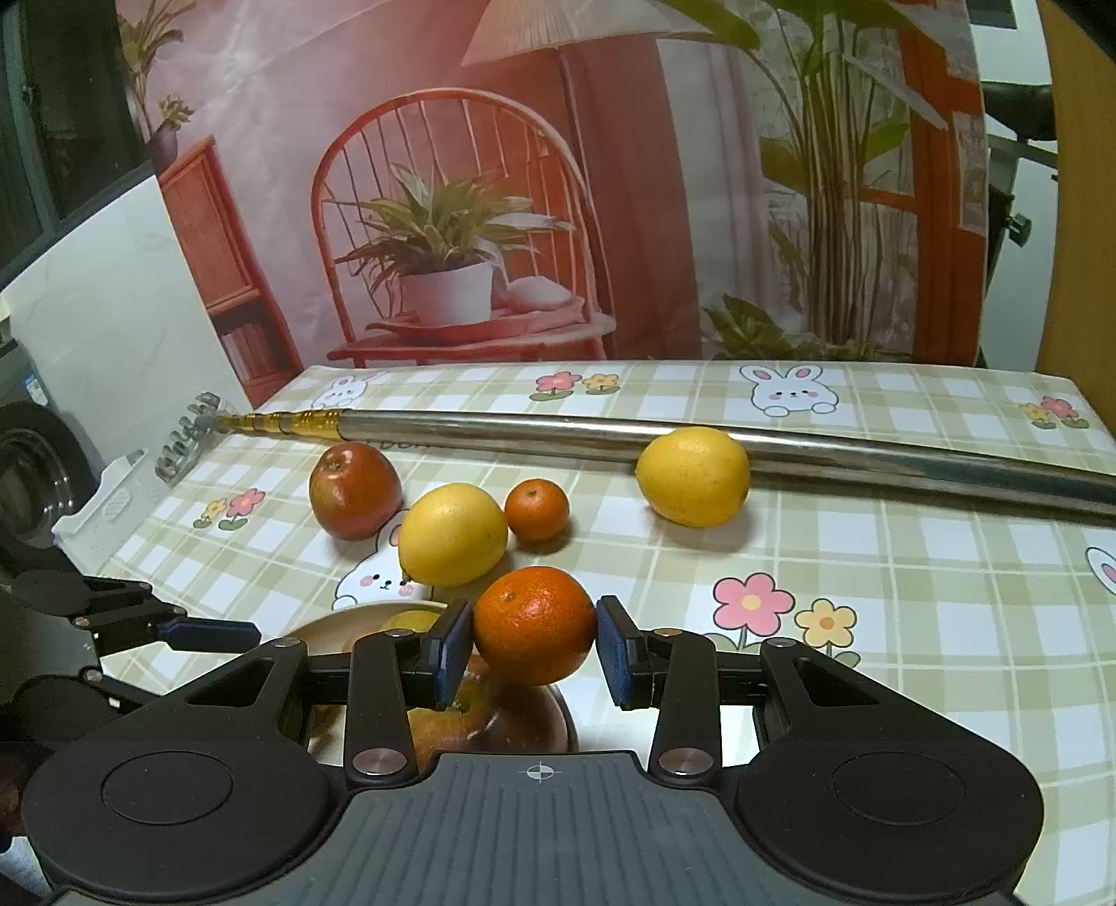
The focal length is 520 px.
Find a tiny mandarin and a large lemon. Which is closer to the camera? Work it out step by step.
Tiny mandarin: at (532, 621), depth: about 12.8 cm
Large lemon: at (691, 473), depth: about 25.8 cm
Compare the depths: 12.8 < 25.8
Closer: tiny mandarin
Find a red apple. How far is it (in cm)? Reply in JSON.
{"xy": [354, 482], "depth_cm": 32.0}
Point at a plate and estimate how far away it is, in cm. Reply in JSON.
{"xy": [331, 633], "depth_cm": 25.5}
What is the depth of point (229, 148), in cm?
57.7
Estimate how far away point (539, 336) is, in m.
0.688
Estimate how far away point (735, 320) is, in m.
0.591
